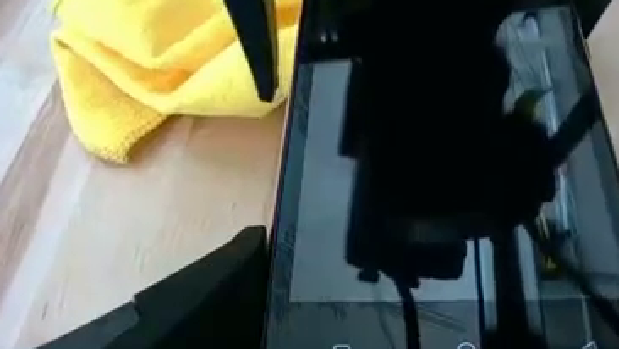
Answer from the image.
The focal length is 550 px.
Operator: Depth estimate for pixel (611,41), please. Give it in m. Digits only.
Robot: 0.228
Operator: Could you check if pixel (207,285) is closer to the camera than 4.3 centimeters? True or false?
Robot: False
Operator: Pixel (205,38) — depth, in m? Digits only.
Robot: 0.247
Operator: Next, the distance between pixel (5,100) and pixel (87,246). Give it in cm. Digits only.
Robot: 12.7
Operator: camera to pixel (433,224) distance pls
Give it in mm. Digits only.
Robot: 99
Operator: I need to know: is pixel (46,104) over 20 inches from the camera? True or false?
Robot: False
